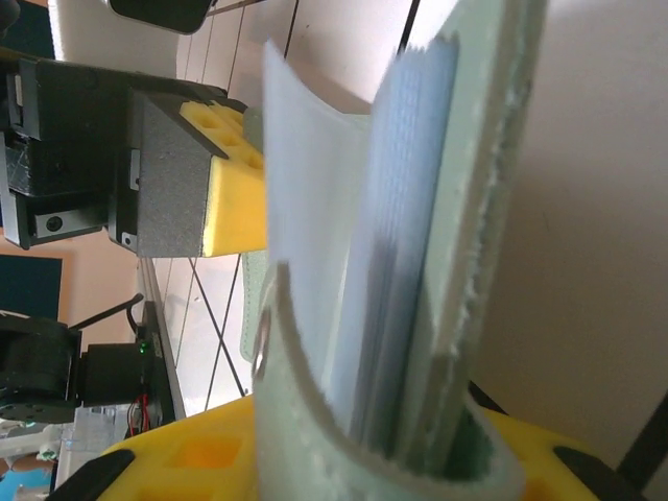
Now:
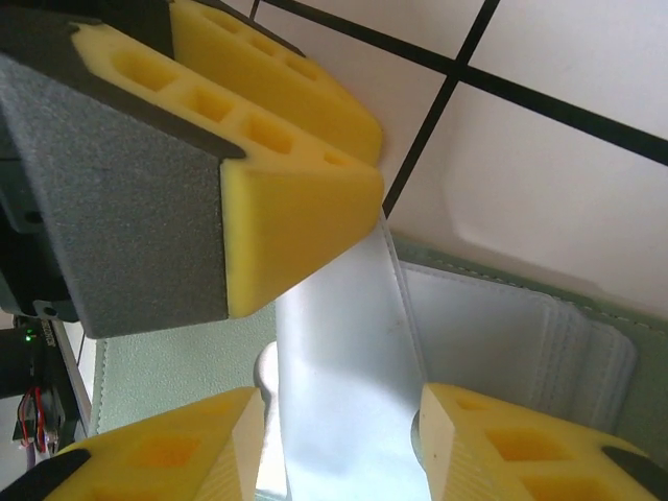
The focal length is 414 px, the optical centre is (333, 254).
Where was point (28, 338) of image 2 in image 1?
[142, 351]
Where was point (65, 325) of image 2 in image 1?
[169, 336]
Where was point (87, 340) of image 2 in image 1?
[182, 341]
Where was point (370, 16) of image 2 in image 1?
out of view
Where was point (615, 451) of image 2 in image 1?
on the gripper
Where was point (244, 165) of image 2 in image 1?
moved
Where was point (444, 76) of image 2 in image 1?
out of view
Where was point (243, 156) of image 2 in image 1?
moved
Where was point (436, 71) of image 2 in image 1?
out of view
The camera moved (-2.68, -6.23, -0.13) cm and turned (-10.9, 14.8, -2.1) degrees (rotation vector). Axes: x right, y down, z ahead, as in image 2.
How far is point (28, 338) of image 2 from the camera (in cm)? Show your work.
Match in image 1: (142, 351)
Lens distortion: small
With the camera's turn undone = (142, 351) rotated by (10.9, -14.8, 2.1) degrees = (-4, 270)
Disparity in y = 270 − 338 = -68 px
Pixels from centre = 270 − 254 = 16 px
Depth = (focal length × move down − pixels from centre × move ahead) / disparity = (414 × (-6.23) − 16 × (-0.13)) / (-68) = (-2579.22 − (-2.08)) / (-68) = -2577.14 / (-68) = 37.9 cm
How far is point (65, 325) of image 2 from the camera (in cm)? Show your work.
Match in image 1: (169, 336)
Lens distortion: small
With the camera's turn undone = (169, 336) rotated by (10.9, -14.8, 2.1) degrees = (31, 253)
Disparity in y = 253 − 325 = -72 px
Pixels from centre = 253 − 254 = -1 px
Depth = (focal length × move down − pixels from centre × move ahead) / disparity = (414 × (-6.23) − (-1) × (-0.13)) / (-72) = (-2579.22 − 0.13) / (-72) = -2579.35 / (-72) = 35.8 cm
